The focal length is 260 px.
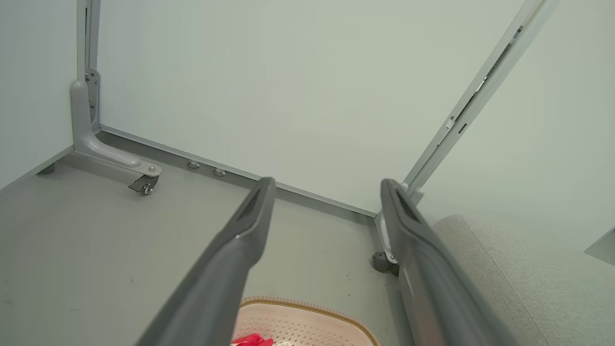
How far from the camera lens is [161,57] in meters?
0.68

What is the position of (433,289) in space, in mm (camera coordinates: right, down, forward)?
(31, 28, 62)

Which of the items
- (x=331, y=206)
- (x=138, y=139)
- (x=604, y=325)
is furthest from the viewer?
(x=331, y=206)

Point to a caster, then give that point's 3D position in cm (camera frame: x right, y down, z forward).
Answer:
(143, 186), at (-43.1, 3.7, 70.7)

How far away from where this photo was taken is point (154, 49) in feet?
2.20

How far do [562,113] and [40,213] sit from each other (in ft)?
4.68

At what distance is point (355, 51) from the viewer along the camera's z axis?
675 millimetres

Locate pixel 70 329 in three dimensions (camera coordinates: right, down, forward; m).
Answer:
(-0.410, 0.270, 0.450)

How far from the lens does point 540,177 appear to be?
34.60 inches

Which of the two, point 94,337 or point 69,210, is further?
point 69,210

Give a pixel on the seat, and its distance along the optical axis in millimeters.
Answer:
(513, 288), 462 millimeters

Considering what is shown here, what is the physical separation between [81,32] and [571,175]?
4.904ft

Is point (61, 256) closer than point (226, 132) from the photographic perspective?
Yes

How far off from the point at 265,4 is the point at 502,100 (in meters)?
0.71

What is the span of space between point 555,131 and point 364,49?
68.3cm

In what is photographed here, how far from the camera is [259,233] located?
8.6 cm

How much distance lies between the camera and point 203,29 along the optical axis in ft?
2.12

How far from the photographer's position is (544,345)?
379 mm

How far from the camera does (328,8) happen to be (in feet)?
2.05
